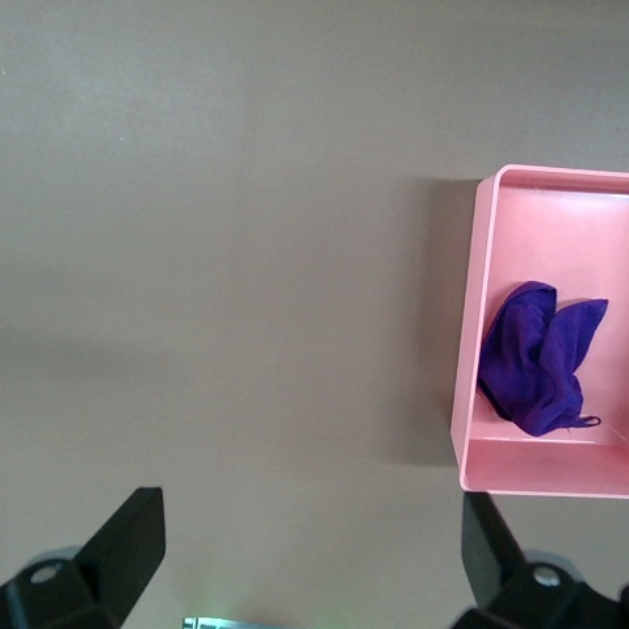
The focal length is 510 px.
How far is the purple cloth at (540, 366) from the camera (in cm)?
54.4
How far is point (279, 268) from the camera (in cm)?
55.7
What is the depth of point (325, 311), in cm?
56.9
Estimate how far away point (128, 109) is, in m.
0.52
